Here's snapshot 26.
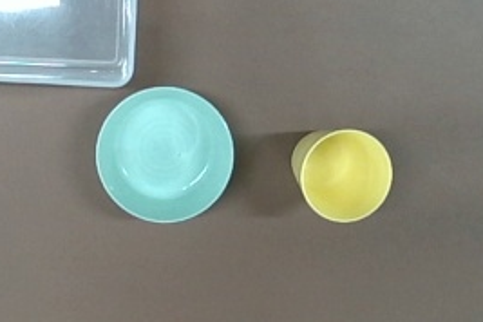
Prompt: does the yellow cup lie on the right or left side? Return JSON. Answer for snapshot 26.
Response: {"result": "right"}

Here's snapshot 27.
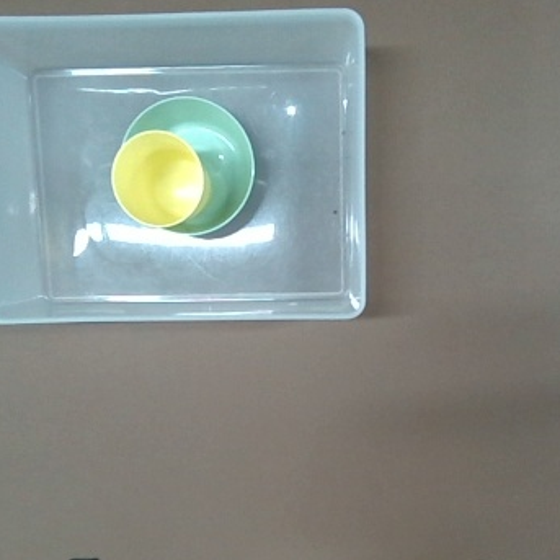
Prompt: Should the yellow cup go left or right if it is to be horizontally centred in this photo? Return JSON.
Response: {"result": "right"}

